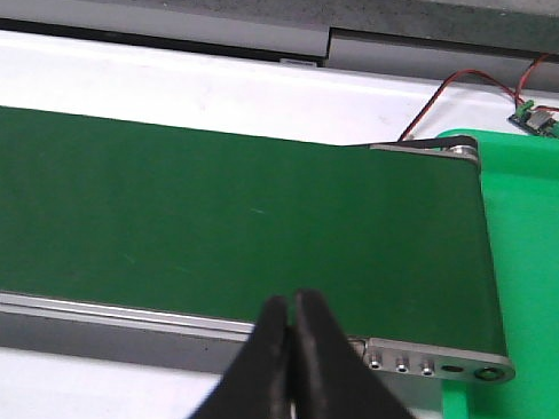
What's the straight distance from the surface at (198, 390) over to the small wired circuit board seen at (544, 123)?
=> Around 38.3 cm.
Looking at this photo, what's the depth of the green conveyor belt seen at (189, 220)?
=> Around 35.3 cm.
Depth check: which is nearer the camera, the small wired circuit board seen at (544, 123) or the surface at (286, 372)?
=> The surface at (286, 372).
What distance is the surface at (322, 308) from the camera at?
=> Around 10.3 cm.
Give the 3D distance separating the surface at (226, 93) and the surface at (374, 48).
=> Around 15.3 cm.
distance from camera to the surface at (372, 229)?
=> Around 35.6 cm.
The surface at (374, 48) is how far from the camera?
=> Around 55.0 cm.
